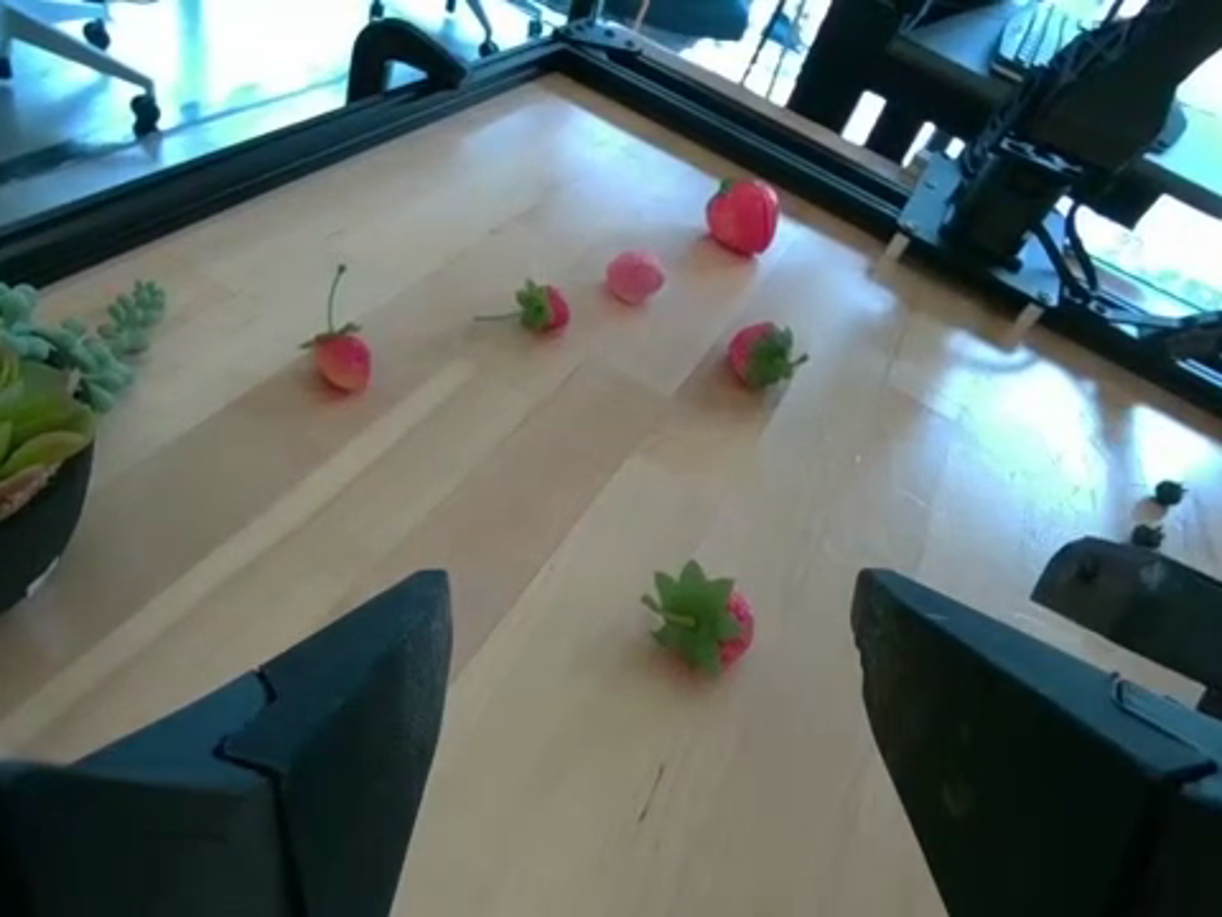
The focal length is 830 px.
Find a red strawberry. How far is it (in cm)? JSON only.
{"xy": [762, 345], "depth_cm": 43.1}
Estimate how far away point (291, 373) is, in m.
0.356
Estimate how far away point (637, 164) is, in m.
0.606
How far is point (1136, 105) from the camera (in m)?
0.496
